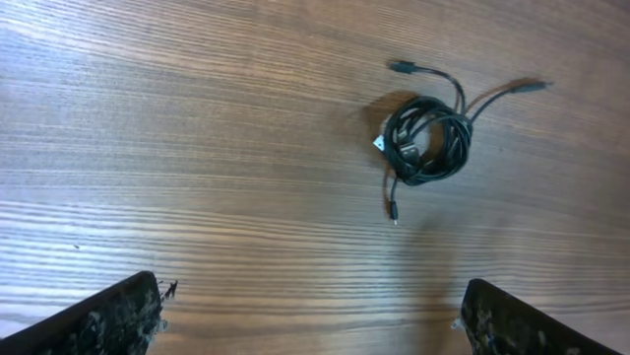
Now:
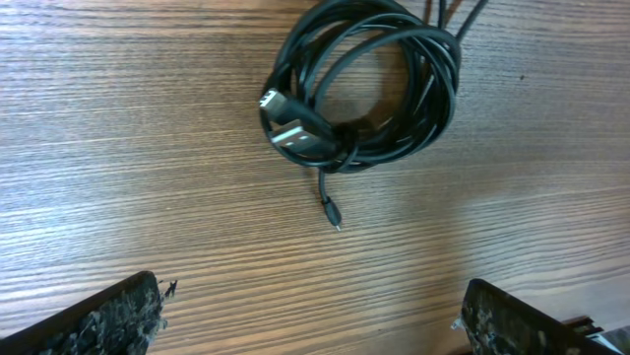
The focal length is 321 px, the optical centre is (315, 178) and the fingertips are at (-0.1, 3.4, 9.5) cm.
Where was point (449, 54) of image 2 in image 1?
[467, 129]
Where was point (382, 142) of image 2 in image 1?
[429, 170]
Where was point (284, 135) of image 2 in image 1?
[407, 147]
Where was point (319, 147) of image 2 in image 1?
[414, 158]
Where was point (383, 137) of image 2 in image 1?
[429, 167]
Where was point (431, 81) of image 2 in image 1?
[456, 141]
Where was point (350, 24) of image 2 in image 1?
[425, 110]
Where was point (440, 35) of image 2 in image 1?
[463, 118]
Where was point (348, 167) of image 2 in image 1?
[414, 178]
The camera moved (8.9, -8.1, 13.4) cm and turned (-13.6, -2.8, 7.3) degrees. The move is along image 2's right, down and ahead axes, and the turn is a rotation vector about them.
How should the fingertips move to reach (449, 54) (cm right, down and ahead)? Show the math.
In image 1: (467, 129)
Lens distortion: small
With the camera's turn undone = (467, 129) rotated by (13.6, 2.8, -7.3) degrees = (486, 21)
Shift in x = 486 - 449 = 37 px
Pixels from centre = 486 - 315 = 171 px
Depth = (focal length * move right - pixels from centre * move ahead) / shift = (321 * 8.9 - 171 * 13.4) / 37 = (2856.9 - 2291.4) / 37 = 565.5 / 37 = 15.3 cm
Right of the camera = (x - centre x) * depth / focal length = (449 - 315) * 15.3 / 321 = 6.4 cm
Down from the camera = (y - centre y) * depth / focal length = (54 - 178) * 15.3 / 321 = -5.9 cm
Offset = (right, down, depth) - fingertips = (6.4, -5.9, 15.3) - (-0.1, 3.4, 9.5) = (6.5, -9.3, 5.8) cm
Between the fingers? no
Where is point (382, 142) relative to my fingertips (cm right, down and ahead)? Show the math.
In image 1: (429, 170)
Lens distortion: small
With the camera's turn undone = (429, 170) rotated by (13.6, 2.8, -7.3) degrees = (445, 74)
Shift in y = 74 - 142 = -68 px
Pixels from centre = 74 - 178 = -104 px
Depth = (focal length * move down - pixels from centre * move ahead) / shift = (321 * (-8.1) - (-104) * 13.4) / (-68) = (-2600.1 - (-1393.6)) / (-68) = -1206.5 / (-68) = 17.7 cm
Right of the camera = (x - centre x) * depth / focal length = (382 - 315) * 17.7 / 321 = 3.7 cm
Down from the camera = (y - centre y) * depth / focal length = (142 - 178) * 17.7 / 321 = -2.0 cm
Offset = (right, down, depth) - fingertips = (3.7, -2.0, 17.7) - (-0.1, 3.4, 9.5) = (3.8, -5.4, 8.2) cm
Between the fingers? no
